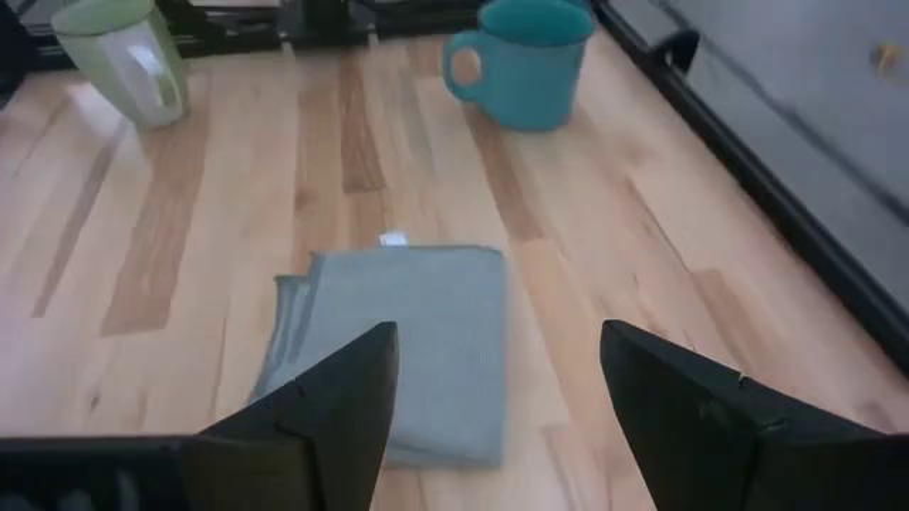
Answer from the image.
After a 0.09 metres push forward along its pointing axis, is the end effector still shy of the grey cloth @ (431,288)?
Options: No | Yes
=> Yes
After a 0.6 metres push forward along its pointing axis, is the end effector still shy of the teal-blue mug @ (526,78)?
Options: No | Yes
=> No
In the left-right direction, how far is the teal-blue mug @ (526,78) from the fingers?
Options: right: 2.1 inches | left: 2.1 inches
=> right: 2.1 inches
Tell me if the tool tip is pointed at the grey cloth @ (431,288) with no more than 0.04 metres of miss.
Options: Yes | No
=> No
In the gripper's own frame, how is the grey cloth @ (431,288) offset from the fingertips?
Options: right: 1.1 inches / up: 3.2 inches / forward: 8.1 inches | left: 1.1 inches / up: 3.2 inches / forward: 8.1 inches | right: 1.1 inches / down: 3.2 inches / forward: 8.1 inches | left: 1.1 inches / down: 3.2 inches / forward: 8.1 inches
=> left: 1.1 inches / down: 3.2 inches / forward: 8.1 inches
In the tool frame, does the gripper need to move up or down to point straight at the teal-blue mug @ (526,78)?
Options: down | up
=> up
